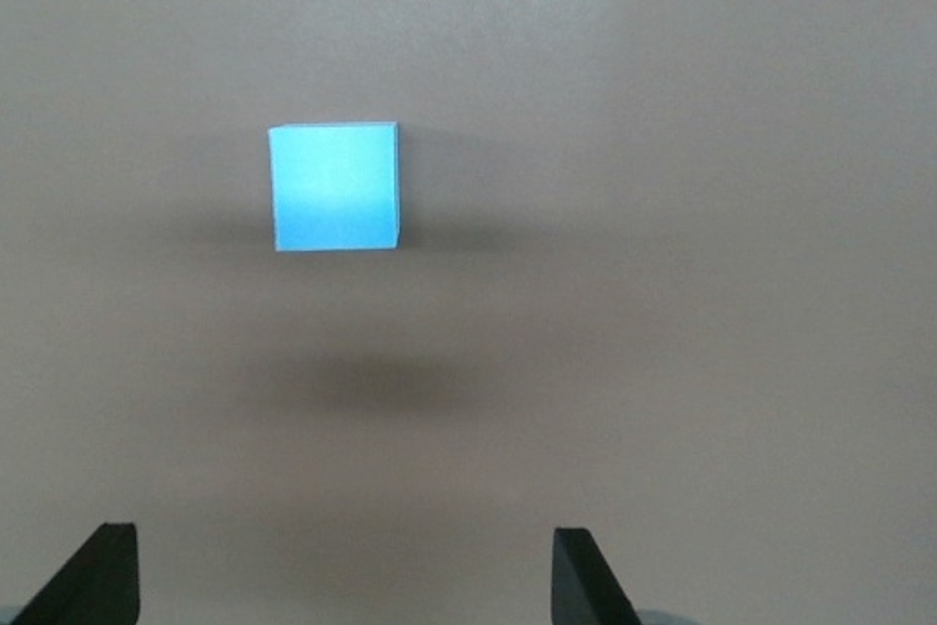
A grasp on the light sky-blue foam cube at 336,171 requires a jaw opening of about 6.0cm.
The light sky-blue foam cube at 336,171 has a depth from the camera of 34.4cm.
